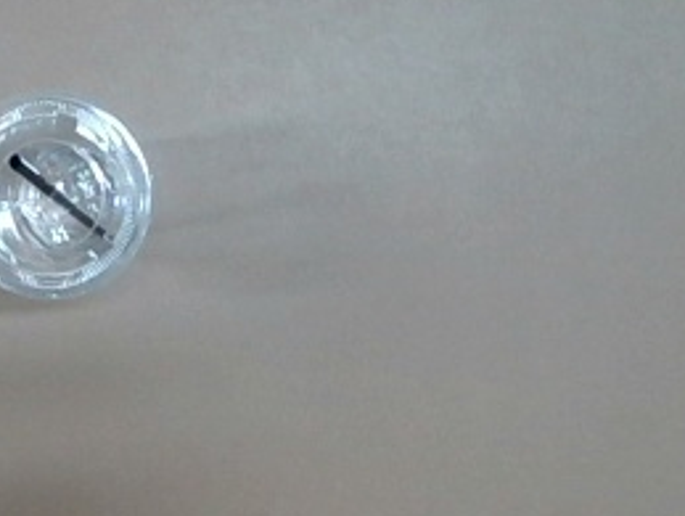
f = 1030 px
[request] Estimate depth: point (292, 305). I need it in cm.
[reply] 63.4 cm, roughly.
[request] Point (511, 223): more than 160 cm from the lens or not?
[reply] no
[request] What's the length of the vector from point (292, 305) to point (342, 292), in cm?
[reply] Looks like 3.2 cm.
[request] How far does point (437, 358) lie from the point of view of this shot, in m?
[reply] I'd estimate 0.650 m.
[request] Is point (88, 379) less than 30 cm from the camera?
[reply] no
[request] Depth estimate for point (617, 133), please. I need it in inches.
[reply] 26.0 in from the camera.
